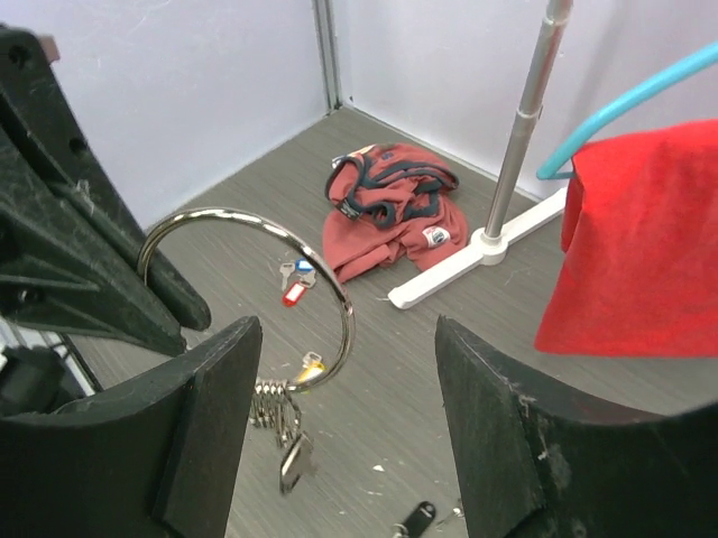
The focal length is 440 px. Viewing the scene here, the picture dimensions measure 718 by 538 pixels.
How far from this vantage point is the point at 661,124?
0.576 meters

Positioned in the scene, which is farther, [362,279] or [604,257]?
[362,279]

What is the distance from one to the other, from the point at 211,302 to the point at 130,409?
640 millimetres

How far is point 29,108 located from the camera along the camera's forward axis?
0.147 metres

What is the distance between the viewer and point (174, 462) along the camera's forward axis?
0.080 metres

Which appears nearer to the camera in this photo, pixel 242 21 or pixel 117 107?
pixel 117 107

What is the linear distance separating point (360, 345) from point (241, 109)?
556mm

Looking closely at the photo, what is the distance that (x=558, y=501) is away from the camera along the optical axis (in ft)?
0.214

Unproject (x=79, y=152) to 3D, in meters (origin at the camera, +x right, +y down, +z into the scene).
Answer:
(-0.101, -0.045, 0.161)

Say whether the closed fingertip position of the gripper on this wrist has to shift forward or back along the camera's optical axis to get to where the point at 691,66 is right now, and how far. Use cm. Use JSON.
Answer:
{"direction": "forward", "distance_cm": 8.5}

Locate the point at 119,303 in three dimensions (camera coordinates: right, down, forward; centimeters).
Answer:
(-8.5, 1.1, 15.9)

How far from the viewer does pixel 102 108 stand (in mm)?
698

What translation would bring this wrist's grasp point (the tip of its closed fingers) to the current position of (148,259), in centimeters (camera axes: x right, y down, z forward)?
(-7.2, -2.3, 1.1)

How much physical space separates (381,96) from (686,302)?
72.5 centimetres

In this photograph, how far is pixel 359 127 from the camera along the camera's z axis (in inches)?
37.15

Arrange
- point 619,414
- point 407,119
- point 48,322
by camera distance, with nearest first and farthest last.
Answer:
point 619,414, point 48,322, point 407,119

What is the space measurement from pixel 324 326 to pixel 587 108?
49.8 cm

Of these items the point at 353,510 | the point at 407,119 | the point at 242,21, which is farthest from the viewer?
the point at 407,119

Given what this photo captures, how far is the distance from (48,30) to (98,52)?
2.54 inches

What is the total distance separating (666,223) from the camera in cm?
30.3

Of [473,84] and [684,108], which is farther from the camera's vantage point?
[473,84]

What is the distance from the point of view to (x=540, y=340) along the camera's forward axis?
448 millimetres

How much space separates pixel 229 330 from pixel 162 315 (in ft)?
0.149

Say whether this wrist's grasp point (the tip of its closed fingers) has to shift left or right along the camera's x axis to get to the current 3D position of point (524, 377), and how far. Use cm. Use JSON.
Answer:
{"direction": "right", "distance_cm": 3.8}

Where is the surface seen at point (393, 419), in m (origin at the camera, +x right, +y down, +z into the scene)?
(0.050, 0.182, 0.551)

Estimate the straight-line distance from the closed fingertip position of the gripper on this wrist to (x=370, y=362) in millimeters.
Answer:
463

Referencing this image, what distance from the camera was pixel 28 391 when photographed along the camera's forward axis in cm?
46.9
